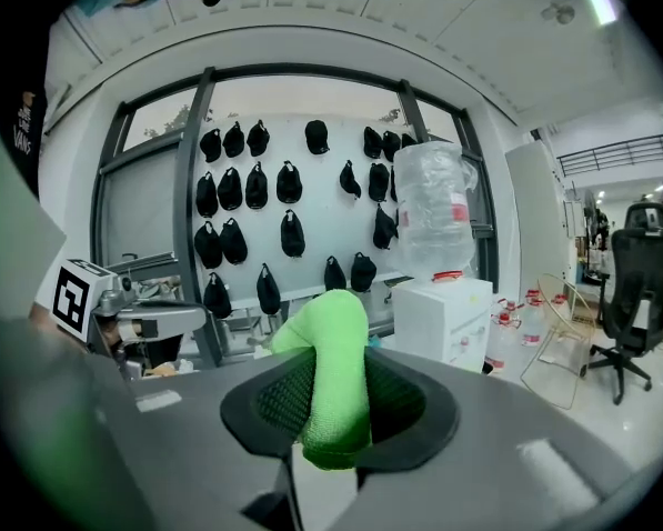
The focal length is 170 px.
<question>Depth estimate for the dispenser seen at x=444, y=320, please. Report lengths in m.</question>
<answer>approximately 0.404 meters</answer>
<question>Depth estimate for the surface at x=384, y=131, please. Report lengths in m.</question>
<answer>approximately 1.067 meters</answer>
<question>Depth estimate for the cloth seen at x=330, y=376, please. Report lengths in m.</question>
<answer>approximately 0.088 meters</answer>
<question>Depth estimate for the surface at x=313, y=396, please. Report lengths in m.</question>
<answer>approximately 0.089 meters</answer>
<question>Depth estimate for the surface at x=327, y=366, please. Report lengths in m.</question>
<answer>approximately 0.090 meters</answer>
